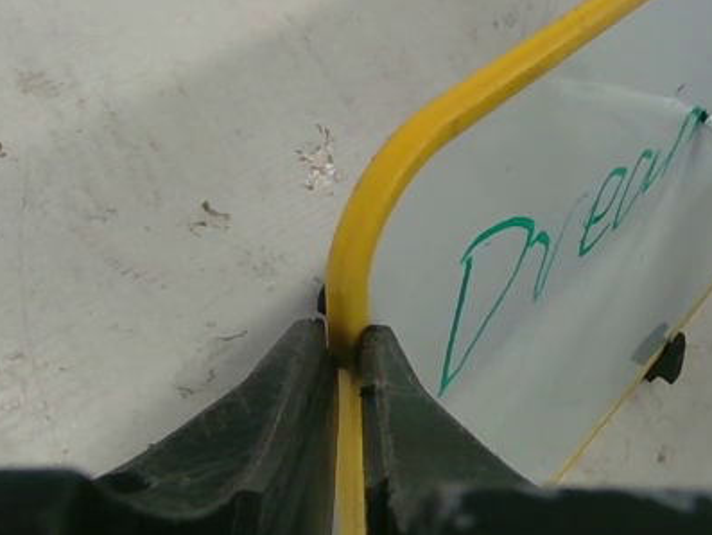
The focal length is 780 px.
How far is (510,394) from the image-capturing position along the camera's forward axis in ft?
0.785

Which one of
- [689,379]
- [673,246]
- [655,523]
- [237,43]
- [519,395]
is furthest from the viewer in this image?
[689,379]

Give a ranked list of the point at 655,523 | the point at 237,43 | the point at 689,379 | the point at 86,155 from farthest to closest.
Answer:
the point at 689,379
the point at 237,43
the point at 86,155
the point at 655,523

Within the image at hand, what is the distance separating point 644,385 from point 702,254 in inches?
4.50

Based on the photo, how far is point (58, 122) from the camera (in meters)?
0.343

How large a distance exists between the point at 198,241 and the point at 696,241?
22.7 centimetres

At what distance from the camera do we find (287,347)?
0.126m

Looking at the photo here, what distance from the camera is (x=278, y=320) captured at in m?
0.367

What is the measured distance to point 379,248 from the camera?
13.3cm

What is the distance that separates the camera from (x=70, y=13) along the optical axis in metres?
0.360

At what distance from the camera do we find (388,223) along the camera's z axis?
0.132m

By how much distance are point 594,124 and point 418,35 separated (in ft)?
0.960

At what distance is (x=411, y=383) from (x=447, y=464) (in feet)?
0.096

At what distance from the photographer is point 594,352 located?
30.7 centimetres

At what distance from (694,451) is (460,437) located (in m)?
0.434

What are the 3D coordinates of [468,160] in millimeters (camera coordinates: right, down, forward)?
(21, -20, 144)

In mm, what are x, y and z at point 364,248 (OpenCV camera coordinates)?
(2, -3, 131)

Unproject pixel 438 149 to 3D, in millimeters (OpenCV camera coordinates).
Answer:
(14, -20, 134)

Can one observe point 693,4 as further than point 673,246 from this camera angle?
No

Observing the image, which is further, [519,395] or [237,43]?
[237,43]

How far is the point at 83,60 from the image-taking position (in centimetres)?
35.7

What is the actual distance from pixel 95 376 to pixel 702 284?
1.040 ft

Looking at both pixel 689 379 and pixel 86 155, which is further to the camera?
pixel 689 379
